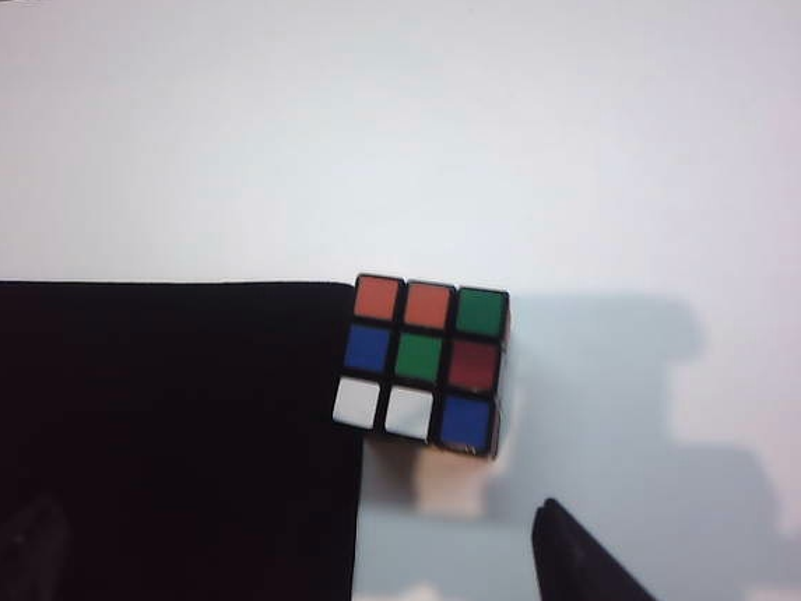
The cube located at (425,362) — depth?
Roughly 0.227 metres.
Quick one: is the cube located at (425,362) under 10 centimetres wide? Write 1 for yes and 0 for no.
1
